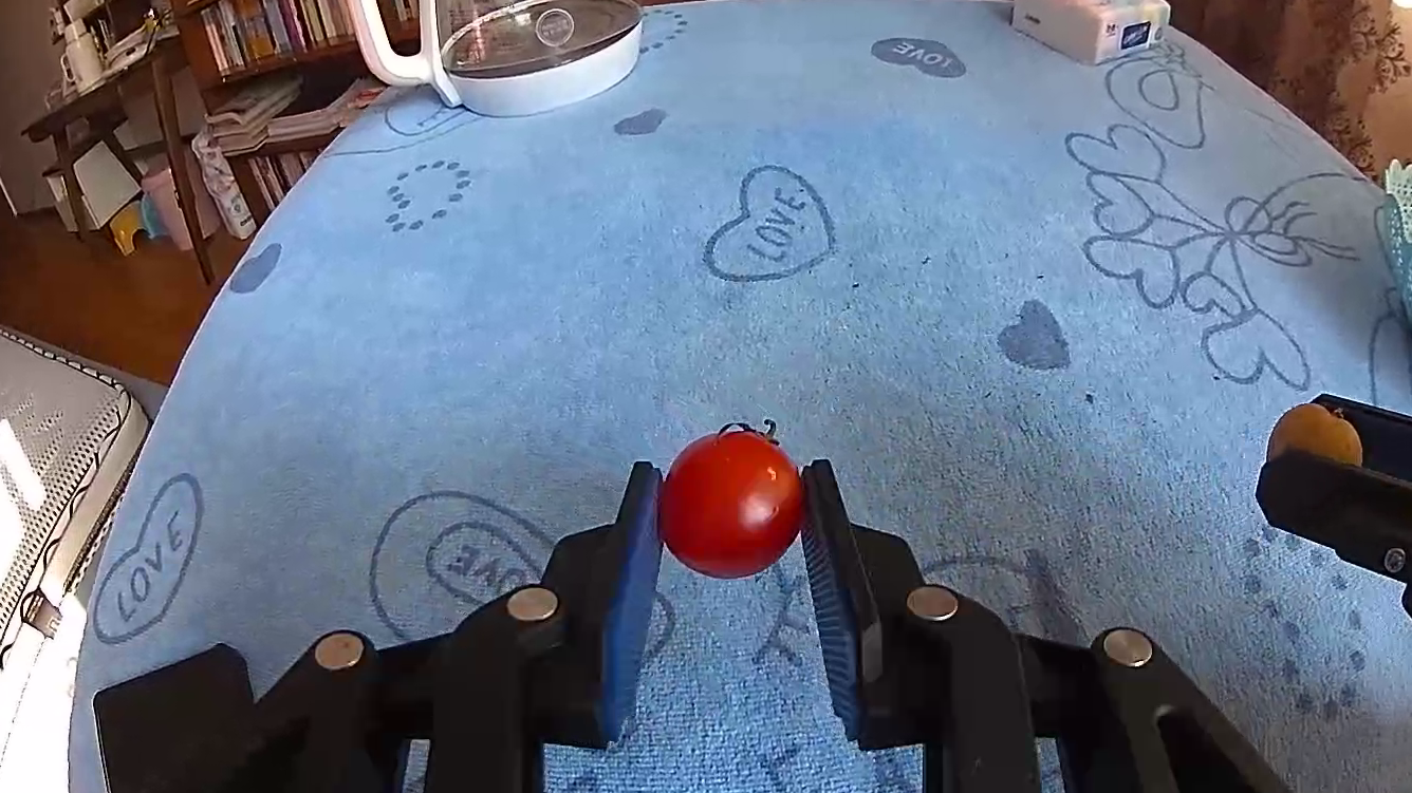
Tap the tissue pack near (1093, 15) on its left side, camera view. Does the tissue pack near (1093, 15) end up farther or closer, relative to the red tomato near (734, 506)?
farther
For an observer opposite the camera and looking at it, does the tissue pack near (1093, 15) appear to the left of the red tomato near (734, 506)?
yes
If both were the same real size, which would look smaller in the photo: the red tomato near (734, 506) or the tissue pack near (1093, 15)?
the tissue pack
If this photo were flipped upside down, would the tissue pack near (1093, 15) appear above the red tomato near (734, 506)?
no
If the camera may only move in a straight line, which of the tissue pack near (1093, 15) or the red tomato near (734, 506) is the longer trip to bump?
the tissue pack
